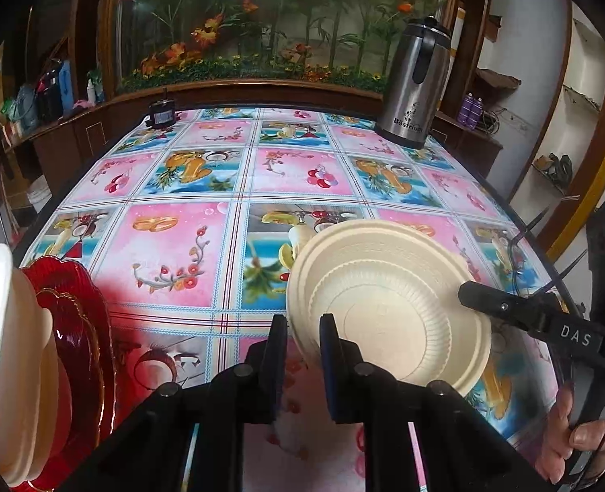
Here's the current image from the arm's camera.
camera range to pixel (335, 407): 2.6 inches
pixel (264, 189) camera range: 11.3 inches
pixel (271, 84)–pixel (179, 410) distance: 50.6 inches
pixel (179, 410) depth: 2.3 inches
pixel (300, 469) distance to camera: 3.9 inches
pixel (173, 127) camera depth: 17.0 inches
